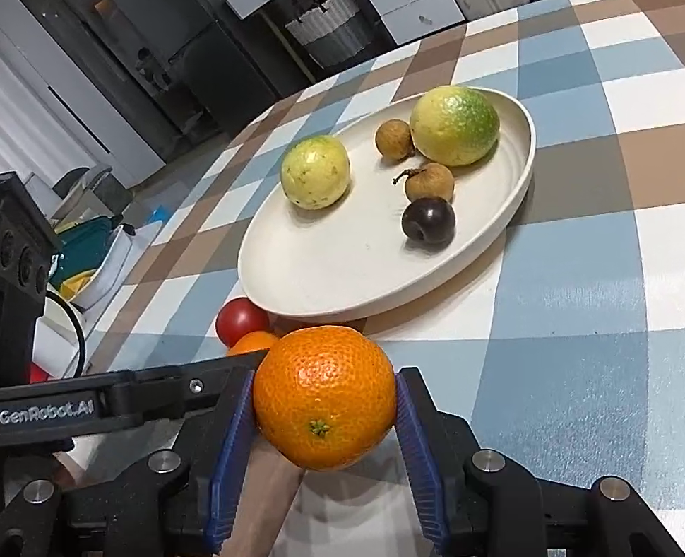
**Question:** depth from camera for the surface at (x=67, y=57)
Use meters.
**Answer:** 2.385

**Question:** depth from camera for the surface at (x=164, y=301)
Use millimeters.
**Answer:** 374

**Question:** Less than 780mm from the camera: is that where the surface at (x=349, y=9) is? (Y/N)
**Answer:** N.

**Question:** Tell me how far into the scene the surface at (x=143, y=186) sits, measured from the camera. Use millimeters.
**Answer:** 3281

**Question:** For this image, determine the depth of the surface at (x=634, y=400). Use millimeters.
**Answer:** 117

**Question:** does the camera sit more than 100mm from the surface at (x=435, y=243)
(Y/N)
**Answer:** Y.

